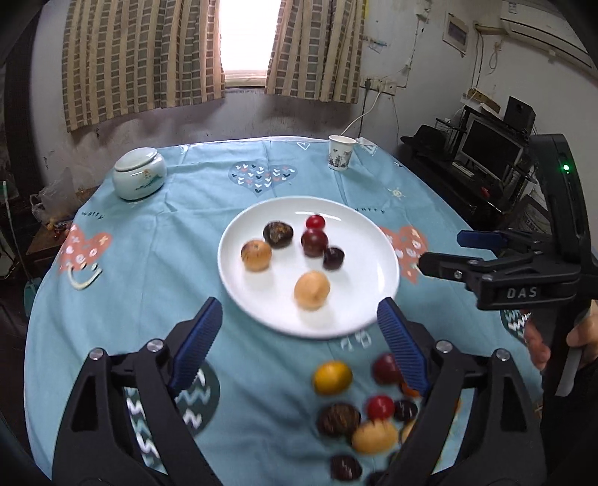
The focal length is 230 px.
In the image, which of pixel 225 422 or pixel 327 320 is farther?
pixel 327 320

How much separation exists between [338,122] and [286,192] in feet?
2.986

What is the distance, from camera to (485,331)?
0.255 metres

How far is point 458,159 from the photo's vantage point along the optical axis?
1300 millimetres

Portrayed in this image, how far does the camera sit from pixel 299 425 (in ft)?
0.568

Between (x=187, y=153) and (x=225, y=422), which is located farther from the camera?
(x=187, y=153)

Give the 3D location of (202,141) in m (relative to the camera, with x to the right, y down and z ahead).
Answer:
(-0.493, -0.495, 1.035)

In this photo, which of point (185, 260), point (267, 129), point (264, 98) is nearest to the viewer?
point (185, 260)

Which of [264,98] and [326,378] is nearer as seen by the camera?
[326,378]

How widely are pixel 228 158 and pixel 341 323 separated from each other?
49.7cm

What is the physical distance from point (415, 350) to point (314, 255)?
0.862 ft

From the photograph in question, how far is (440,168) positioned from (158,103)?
1.441 metres

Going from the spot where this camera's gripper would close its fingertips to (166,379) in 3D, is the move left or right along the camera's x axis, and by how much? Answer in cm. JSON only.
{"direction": "left", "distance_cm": 4.5}

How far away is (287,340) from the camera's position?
9.71 inches

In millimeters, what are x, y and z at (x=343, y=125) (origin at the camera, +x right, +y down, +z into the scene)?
(252, -636, 1174)

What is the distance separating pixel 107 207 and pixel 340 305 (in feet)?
1.655

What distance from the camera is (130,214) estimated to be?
0.370 metres

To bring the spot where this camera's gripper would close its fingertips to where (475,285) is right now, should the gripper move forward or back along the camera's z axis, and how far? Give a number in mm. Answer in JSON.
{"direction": "back", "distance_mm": 29}

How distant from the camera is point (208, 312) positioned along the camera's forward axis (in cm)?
9.7

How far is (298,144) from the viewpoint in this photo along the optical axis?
2.199 feet

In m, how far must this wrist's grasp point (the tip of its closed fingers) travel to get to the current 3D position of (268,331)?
0.147

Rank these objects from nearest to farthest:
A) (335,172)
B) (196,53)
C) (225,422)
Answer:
(225,422)
(335,172)
(196,53)

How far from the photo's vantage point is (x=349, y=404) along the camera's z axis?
0.596 feet

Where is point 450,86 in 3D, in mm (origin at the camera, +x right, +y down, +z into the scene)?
(1025, -1021, 1038)

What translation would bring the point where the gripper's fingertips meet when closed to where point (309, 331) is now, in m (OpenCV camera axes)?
(0.011, 0.063, 0.095)

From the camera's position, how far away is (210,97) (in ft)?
2.755

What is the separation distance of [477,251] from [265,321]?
1.501 feet
